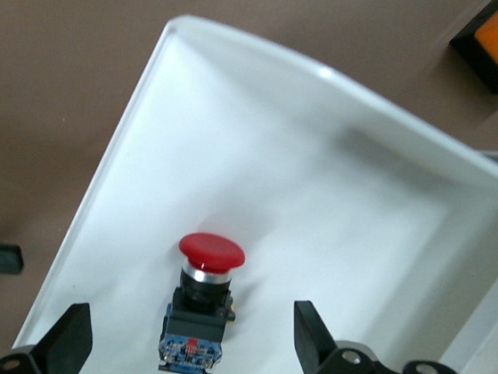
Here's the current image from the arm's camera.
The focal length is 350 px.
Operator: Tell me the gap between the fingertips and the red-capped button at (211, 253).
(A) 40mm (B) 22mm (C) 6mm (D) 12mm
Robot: (A)
